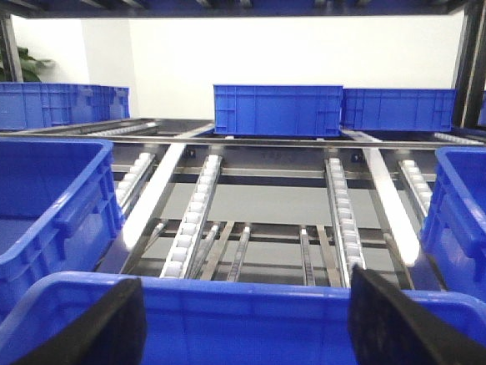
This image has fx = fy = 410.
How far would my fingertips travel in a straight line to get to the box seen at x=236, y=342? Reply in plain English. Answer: My estimate: 33.3 centimetres.
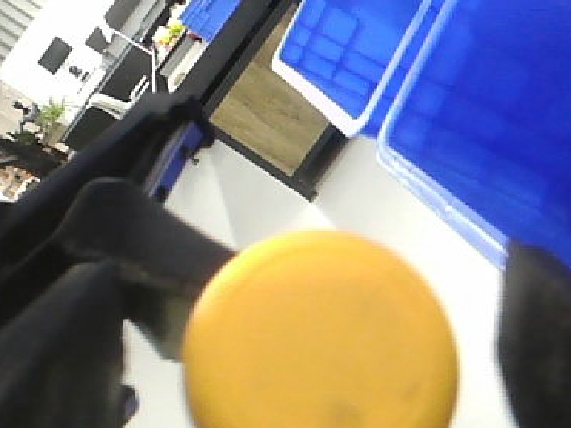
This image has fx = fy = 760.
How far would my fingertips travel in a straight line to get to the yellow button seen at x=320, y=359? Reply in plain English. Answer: My estimate: 1.5 centimetres.
